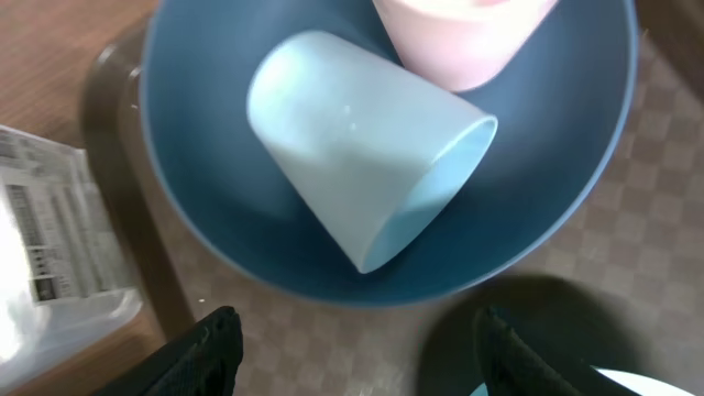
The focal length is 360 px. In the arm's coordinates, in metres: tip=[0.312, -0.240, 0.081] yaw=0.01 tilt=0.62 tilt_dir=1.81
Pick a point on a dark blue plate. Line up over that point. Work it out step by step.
Dark blue plate: at (556, 98)
Spot straight below the gripper: (368, 305)
Gap right in the image ≈ 0.082 m
Gap up in the image ≈ 0.088 m
Image right, in the arm's axes = (cos(yaw), sin(yaw)) = (cos(0.01), sin(0.01)) = (1.000, 0.010)
Image up, in the arm's axes = (-sin(yaw), cos(yaw)) = (-0.010, 1.000)
Move = gap right × image right + gap up × image up = 0.082 × (1.000, 0.010) + 0.088 × (-0.010, 1.000) = (0.081, 0.089) m
Target = tip + move = (0.312, -0.240) + (0.081, 0.089) = (0.393, -0.151) m
Length of the move = √(0.081² + 0.089²) = 0.120 m
Lined up before the move (within 0.02 m)? 0.120 ≥ 0.02, so no
